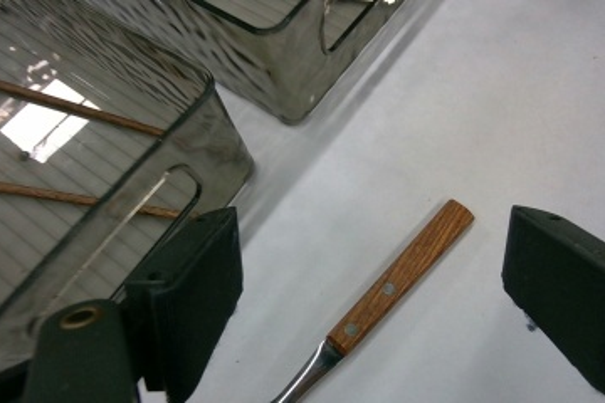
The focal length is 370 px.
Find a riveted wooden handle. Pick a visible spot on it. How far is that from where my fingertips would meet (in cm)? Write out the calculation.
Where the fingertips would meet: pixel (377, 222), depth: about 11.2 cm
Riveted wooden handle: pixel (447, 225), depth: about 19.0 cm
Forward = object depth - fingertip depth = 19.0 - 11.2 = 7.8 cm
Right of the fingertips: about 4.4 cm
Down from the fingertips: about 0.7 cm
Straight-line distance = sqrt(forward^2 + right^2 + down^2) = sqrt(7.8^2 + 4.4^2 + 0.7^2) = 9.0 cm
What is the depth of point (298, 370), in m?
0.177
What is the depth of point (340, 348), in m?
0.171
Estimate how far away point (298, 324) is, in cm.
18.4
